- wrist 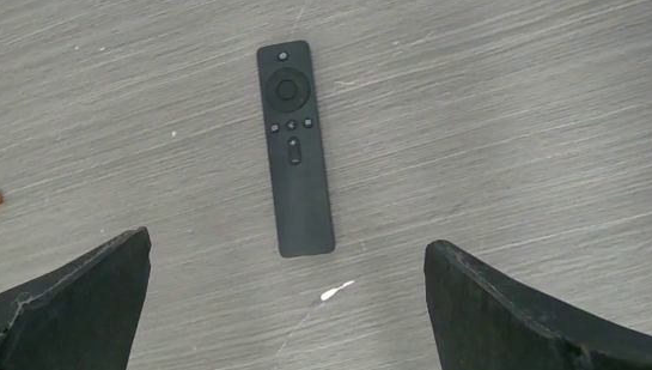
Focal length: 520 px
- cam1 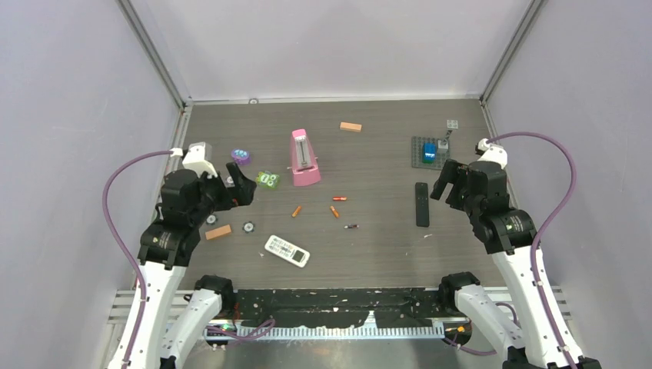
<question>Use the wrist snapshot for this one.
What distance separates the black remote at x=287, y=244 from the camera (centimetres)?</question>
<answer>The black remote at x=287, y=244 sits about 35.8 centimeters away.</answer>
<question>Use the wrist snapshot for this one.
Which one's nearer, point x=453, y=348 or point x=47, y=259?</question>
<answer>Point x=453, y=348 is closer.</answer>
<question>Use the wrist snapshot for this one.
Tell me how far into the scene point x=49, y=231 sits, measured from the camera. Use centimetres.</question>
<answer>About 38.5 centimeters.</answer>
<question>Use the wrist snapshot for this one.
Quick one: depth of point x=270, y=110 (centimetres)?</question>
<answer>About 36.6 centimeters from the camera.</answer>
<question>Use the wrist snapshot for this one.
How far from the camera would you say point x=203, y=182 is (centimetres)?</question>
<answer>37.7 centimeters from the camera.</answer>
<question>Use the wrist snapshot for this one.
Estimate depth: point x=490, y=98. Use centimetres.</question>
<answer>Looks like 36.3 centimeters.</answer>
